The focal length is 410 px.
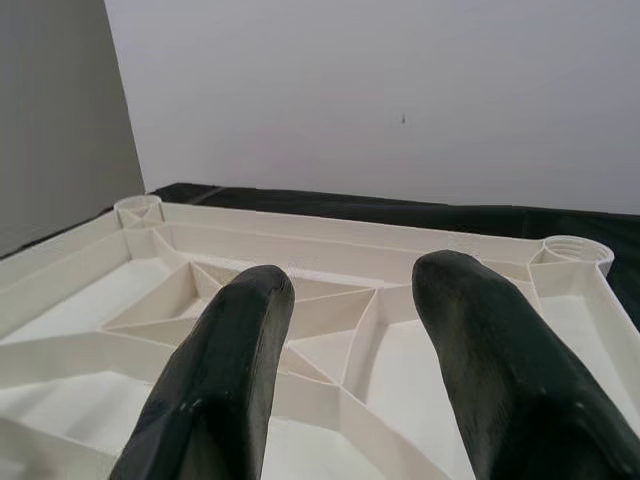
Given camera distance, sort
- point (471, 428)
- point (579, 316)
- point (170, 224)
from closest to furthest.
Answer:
point (471, 428), point (579, 316), point (170, 224)

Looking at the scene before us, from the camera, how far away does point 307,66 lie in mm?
587

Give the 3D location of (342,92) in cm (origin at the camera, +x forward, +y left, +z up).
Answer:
(58.4, -3.2, 20.7)

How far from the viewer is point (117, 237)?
37.1 cm

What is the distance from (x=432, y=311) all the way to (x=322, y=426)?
0.137m

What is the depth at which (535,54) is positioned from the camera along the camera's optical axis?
1.558ft

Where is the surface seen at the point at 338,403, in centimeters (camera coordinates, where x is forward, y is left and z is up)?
(19.7, -0.9, -8.2)

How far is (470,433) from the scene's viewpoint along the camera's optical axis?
0.072 metres

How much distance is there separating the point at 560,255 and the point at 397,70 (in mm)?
354

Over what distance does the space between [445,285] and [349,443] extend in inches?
5.55

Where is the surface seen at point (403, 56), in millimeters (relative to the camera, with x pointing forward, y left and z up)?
(532, -110, 236)

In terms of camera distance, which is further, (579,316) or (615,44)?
(615,44)

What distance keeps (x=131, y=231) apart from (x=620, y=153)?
542 millimetres

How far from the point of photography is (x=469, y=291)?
74 mm

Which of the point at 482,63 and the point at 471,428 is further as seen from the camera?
the point at 482,63

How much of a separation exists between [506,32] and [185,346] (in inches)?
21.28

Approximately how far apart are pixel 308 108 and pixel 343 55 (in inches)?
3.67

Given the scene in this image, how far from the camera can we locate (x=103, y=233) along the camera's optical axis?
364 mm

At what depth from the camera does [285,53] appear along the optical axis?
0.591m

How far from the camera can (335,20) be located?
0.541 metres

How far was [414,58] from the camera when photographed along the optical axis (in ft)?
1.730

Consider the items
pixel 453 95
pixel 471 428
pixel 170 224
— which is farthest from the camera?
pixel 453 95

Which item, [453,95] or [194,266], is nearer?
[194,266]
